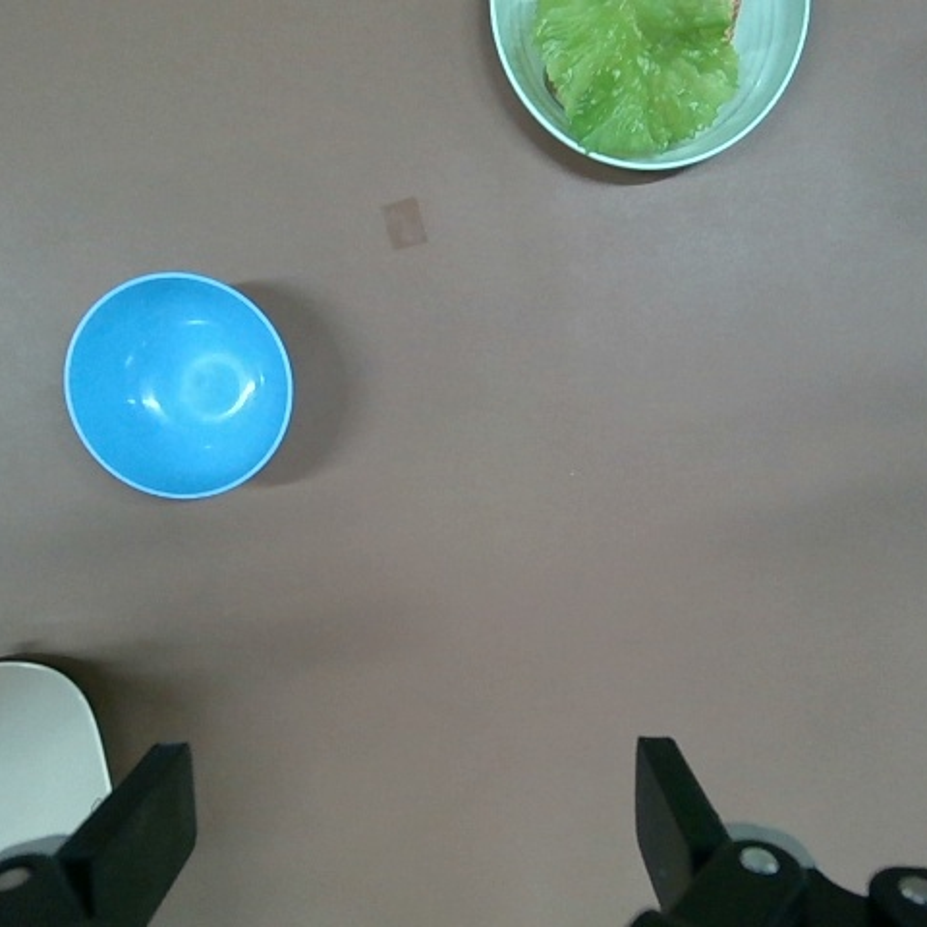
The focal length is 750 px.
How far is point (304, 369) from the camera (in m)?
0.503
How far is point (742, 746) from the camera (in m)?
0.560
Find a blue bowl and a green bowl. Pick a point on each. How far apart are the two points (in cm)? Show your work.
Blue bowl: pixel (178, 371), depth ≈ 48.6 cm
Green bowl: pixel (771, 29), depth ≈ 47.3 cm
Offset in the image plane ≈ 43.9 cm
Depth offset = 48.6 - 47.3 = 1.3 cm
Total distance = sqrt(offset in the image plane^2 + depth offset^2) = sqrt(43.9^2 + 1.3^2) = 43.9 cm
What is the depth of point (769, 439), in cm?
52.4
